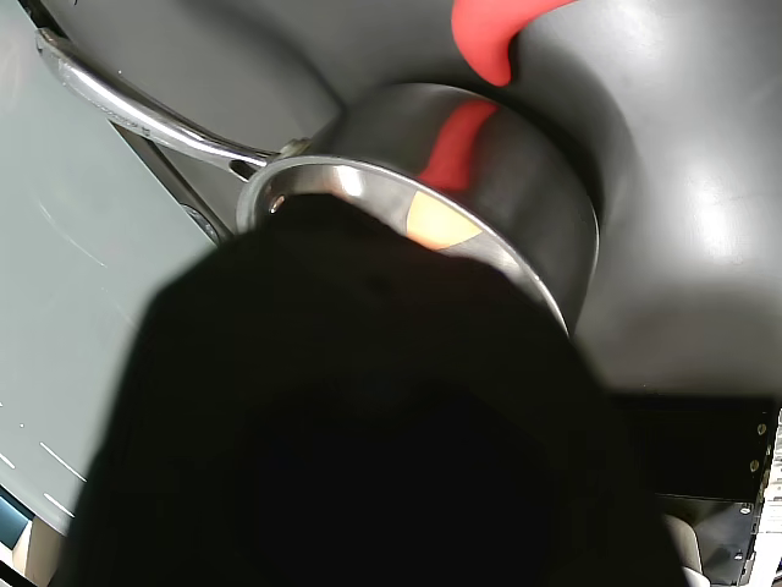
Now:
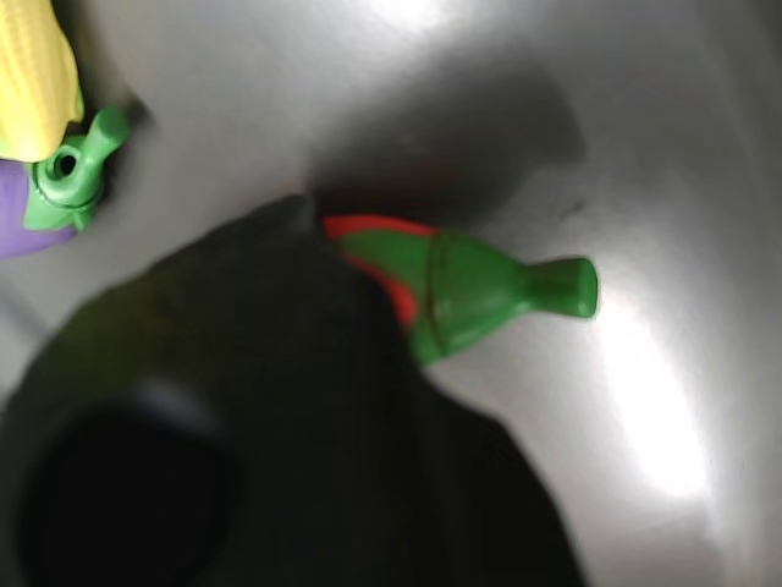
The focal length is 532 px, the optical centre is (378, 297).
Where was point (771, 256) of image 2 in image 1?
out of view
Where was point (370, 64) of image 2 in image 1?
out of view
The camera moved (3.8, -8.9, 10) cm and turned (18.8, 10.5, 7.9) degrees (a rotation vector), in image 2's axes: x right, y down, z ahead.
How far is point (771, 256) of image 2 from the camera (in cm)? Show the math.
In image 1: out of view, so can't triangulate
Estimated depth ≈ 9.5 cm
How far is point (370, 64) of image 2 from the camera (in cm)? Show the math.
In image 1: out of view, so can't triangulate
Estimated depth ≈ 10.0 cm
